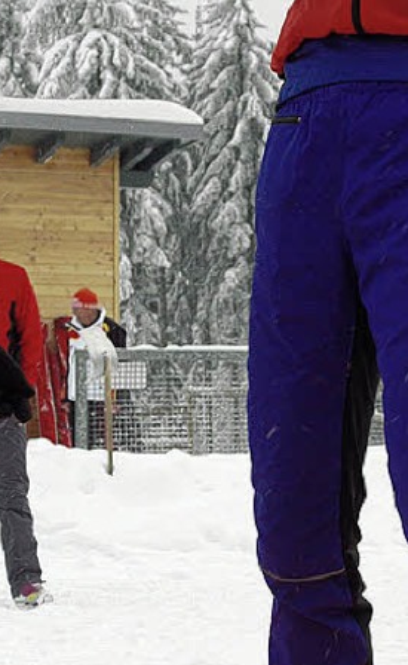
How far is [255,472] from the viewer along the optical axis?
2.67m

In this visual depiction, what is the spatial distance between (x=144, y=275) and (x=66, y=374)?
1771cm

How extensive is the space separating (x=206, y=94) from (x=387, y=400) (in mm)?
33359

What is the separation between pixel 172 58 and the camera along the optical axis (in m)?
36.0

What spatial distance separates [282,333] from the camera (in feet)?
8.49

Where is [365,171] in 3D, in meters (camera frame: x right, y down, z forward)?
(0.28, -0.28, 2.43)

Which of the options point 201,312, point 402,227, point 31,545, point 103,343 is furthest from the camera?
point 201,312

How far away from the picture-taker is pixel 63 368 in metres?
15.8

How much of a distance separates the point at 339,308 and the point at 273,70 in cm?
55

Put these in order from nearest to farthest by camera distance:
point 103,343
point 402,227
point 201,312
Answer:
point 402,227 < point 103,343 < point 201,312

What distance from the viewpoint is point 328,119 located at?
8.18 ft

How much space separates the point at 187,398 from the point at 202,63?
74.0ft

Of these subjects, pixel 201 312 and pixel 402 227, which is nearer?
pixel 402 227

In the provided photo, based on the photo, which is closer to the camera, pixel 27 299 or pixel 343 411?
pixel 343 411

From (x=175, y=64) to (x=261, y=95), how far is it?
2.50 metres

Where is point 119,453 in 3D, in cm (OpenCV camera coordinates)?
(-80, 114, 1345)

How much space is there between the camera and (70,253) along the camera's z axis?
17.3 metres

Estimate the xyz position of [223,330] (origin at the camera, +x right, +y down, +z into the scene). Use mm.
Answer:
(464, -61, 34337)

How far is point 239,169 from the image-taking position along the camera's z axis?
34.1 metres

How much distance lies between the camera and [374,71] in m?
2.45

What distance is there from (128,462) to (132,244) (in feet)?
65.8

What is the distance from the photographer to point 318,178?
251 cm

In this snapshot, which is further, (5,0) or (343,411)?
(5,0)
